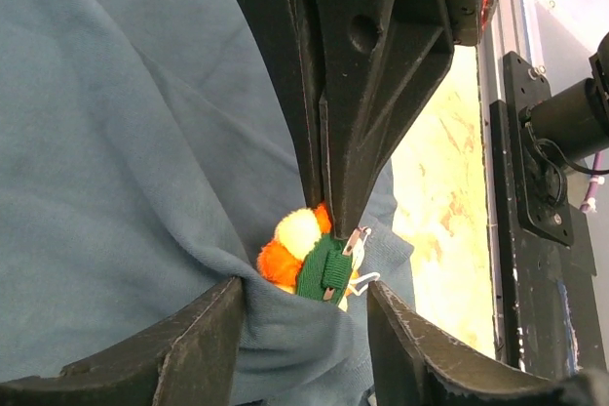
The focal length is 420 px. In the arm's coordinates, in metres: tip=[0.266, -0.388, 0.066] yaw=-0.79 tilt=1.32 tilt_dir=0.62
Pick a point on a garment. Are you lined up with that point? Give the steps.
Garment: at (103, 182)
Spot straight below the gripper: (305, 289)
Error right in the picture ≈ -0.069 m
Error up in the picture ≈ 0.044 m
Picture right, in the arm's axes = (cos(yaw), sin(yaw)) = (cos(-0.79), sin(-0.79)) = (0.704, -0.710)
Picture up, in the arm's axes = (-sin(yaw), cos(yaw)) = (0.710, 0.704)
Move = error right · picture right + error up · picture up = -0.069 · (0.704, -0.710) + 0.044 · (0.710, 0.704) = (-0.017, 0.080) m
Target = tip + move = (0.266, -0.388) + (-0.017, 0.080) = (0.249, -0.308) m
Length of the move = √((-0.017)² + 0.080²) = 0.082 m
Lined up (within 0.02 m)? 0.082 ≥ 0.02, so no
